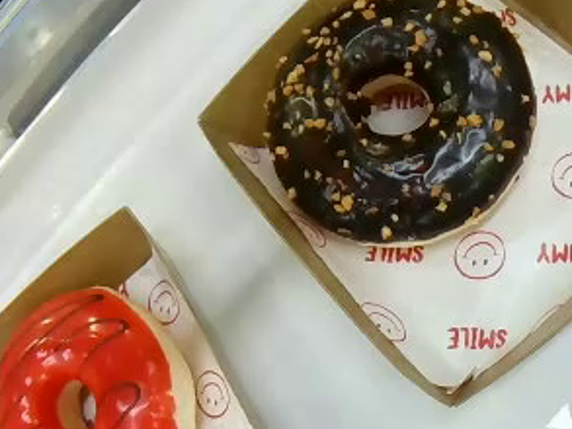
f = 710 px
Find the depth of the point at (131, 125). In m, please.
Maybe 0.31 m.

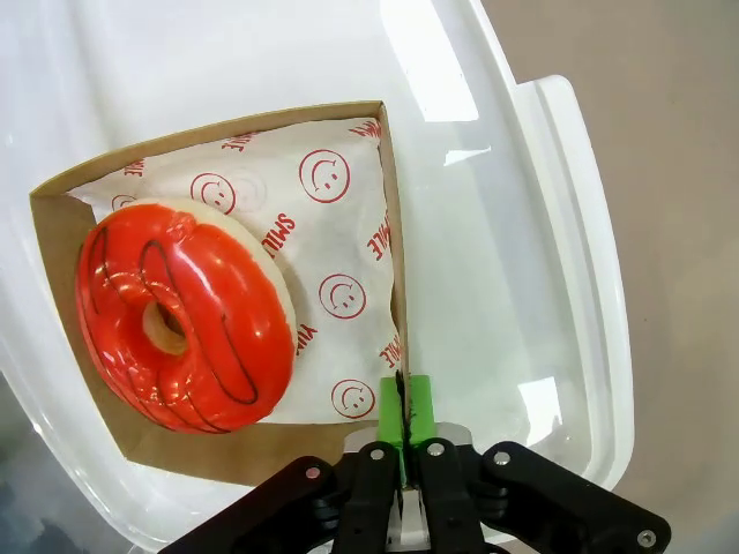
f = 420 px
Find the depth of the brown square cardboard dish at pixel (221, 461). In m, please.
Maybe 0.17 m.

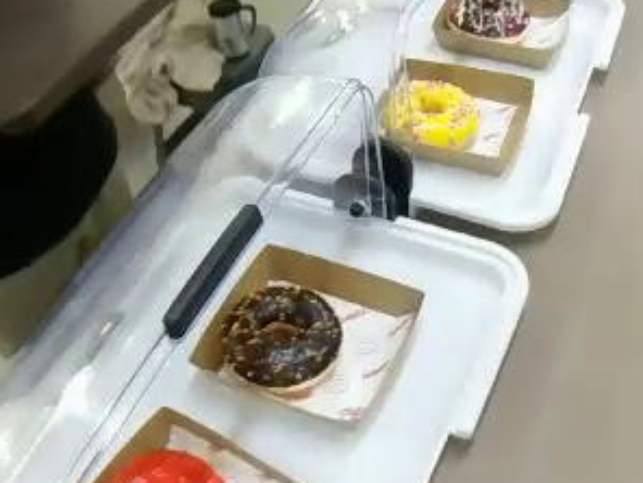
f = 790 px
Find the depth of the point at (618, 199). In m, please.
Maybe 0.71 m.

